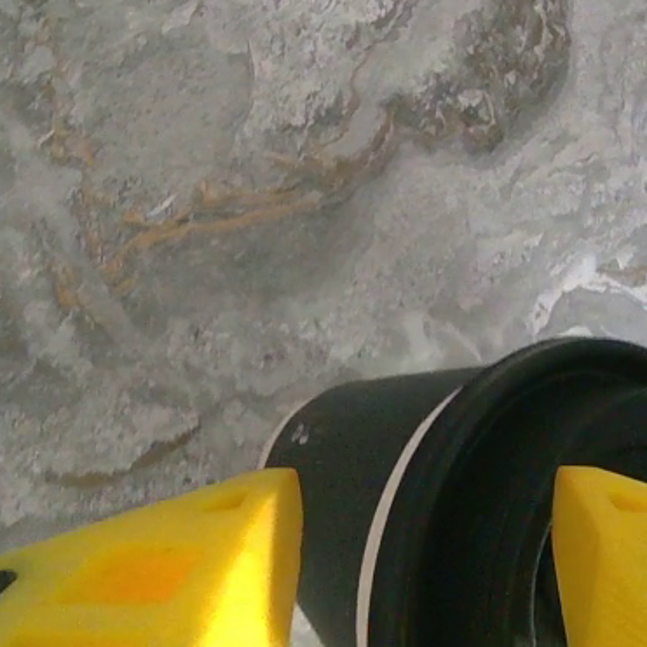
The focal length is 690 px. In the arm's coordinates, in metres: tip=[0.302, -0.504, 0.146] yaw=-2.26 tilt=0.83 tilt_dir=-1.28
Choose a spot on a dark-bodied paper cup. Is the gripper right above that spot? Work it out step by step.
Dark-bodied paper cup: at (426, 471)
Spot straight below the gripper: (397, 500)
Offset right in the picture ≈ 0.004 m
Offset up in the picture ≈ 0.005 m
Picture right, in the arm's axes = (cos(yaw), sin(yaw)) = (cos(-2.26), sin(-2.26)) = (-0.636, -0.772)
Picture up, in the arm's axes = (-sin(yaw), cos(yaw)) = (0.772, -0.636)
Move = offset right * picture right + offset up * picture up = 0.004 * (-0.636, -0.772) + 0.005 * (0.772, -0.636) = (0.001, -0.006) m
Goal = tip + move = (0.302, -0.504) + (0.001, -0.006) = (0.303, -0.510) m
Length of the move = sqrt(0.001^2 + (-0.006)^2) = 0.006 m
Lined up (within 0.02 m)? 0.006 < 0.02, so yes
